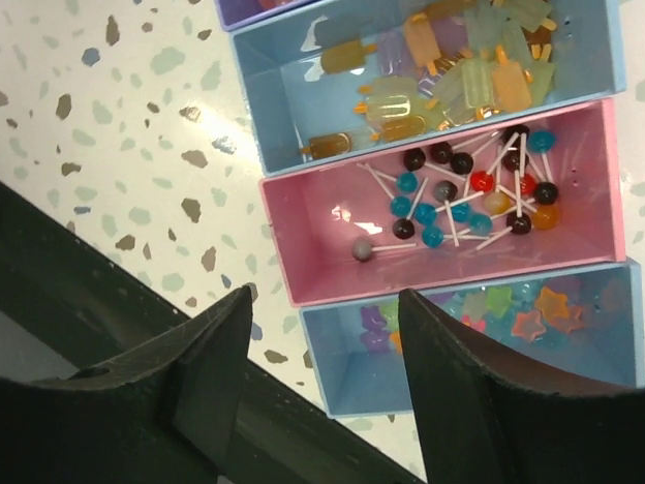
Can you tell how far point (182,297) is from the camera? No need to be exact. Answer in a sentence.

From the look of it, point (182,297) is 332 mm from the camera.

the depth at point (127,248)? No need to be exact. Answer in a sentence.

The z-distance from the camera to point (127,248) is 333 mm.

How far from the camera would you say point (228,434) is? No need to be exact. Answer in a sentence.

The distance from the camera to point (228,434) is 112 mm.

Would you say point (378,426) is behind point (470,26), depth-wise, from the camera's view? Reply YES or NO.

YES

I want to know how far point (228,434) is from point (127,248). No need to be exact. Answer in a sentence.

Point (228,434) and point (127,248) are 262 mm apart.

What is the distance between the camera and point (416,84)? No need to be exact. Answer in a sentence.

The estimated depth of point (416,84) from the camera is 244 mm.

depth from camera for point (256,92)
No need to be exact. Answer in a sentence.

The range from the camera to point (256,92) is 220 mm.

